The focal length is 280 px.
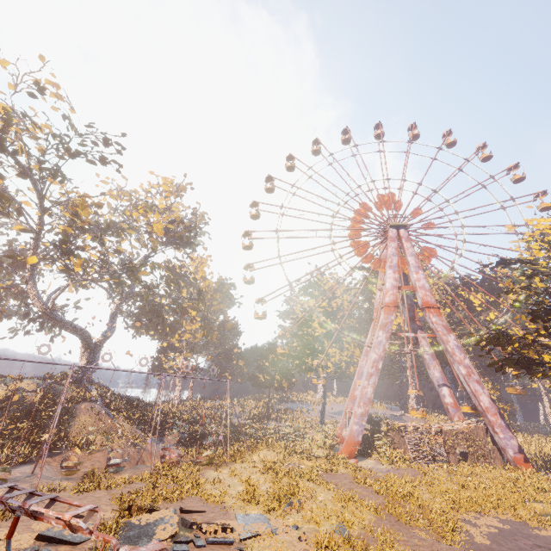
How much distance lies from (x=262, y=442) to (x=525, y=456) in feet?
76.4

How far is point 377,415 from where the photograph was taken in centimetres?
3155

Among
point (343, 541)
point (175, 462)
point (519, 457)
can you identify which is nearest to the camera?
point (343, 541)

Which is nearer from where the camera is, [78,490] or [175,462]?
[78,490]

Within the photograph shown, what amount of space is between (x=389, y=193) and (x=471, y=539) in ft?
124

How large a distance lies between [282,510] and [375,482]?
750 cm

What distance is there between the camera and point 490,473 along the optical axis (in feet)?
78.5

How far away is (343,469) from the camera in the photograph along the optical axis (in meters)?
21.0

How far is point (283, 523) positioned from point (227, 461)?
10.9 meters

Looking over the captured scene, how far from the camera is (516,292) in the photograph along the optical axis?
2356 centimetres

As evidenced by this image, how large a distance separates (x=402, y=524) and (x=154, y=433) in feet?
78.0

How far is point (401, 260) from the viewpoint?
120 ft

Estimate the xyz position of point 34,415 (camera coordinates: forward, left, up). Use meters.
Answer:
(20.80, 18.16, -10.56)

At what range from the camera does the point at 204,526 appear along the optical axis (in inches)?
444

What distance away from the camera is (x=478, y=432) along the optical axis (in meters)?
27.2

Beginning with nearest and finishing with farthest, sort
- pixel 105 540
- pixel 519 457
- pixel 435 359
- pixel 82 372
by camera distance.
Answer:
pixel 105 540 → pixel 519 457 → pixel 82 372 → pixel 435 359

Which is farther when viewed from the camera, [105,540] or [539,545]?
[539,545]

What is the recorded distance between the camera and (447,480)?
22141 millimetres

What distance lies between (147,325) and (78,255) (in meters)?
33.6

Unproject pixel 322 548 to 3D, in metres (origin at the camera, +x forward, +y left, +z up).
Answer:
(10.12, -1.72, -10.05)

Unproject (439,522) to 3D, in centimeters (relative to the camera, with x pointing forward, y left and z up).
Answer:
(1370, -815, -1226)

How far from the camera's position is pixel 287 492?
14984 mm

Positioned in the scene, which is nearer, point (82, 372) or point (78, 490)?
point (78, 490)
